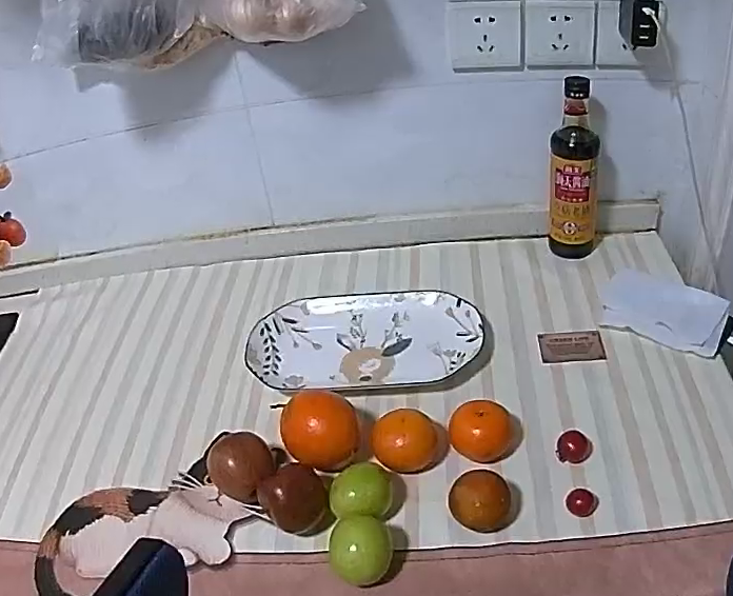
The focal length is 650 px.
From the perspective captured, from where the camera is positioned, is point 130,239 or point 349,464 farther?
point 130,239

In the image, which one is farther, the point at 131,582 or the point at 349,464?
the point at 349,464

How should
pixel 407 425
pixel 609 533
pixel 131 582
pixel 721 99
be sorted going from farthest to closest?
pixel 721 99, pixel 407 425, pixel 609 533, pixel 131 582

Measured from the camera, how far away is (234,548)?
583mm

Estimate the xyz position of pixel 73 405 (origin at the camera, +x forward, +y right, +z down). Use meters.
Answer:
(0.771, -0.380, 0.129)

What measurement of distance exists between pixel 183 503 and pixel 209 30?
529mm

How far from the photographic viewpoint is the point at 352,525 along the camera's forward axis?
1.777 ft

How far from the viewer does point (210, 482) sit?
651 mm

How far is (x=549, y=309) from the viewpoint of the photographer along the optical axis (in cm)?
77.9

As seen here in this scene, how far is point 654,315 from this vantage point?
0.717m

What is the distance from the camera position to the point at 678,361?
67.7 centimetres

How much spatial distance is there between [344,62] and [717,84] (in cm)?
48.4

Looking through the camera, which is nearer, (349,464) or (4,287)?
(349,464)

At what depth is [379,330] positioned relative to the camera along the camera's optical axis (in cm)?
78.6

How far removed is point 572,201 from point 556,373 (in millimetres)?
237

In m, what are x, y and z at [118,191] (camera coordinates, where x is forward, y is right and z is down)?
(0.903, -0.365, -0.160)

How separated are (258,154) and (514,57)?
0.355m

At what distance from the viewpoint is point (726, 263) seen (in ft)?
2.471

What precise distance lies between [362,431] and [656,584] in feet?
1.094

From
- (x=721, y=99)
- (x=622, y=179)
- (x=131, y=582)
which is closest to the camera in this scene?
(x=131, y=582)

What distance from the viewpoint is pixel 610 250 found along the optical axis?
85.9 centimetres

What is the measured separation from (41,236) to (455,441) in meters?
0.739

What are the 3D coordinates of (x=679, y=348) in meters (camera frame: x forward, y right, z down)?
(0.687, 0.357, 0.053)
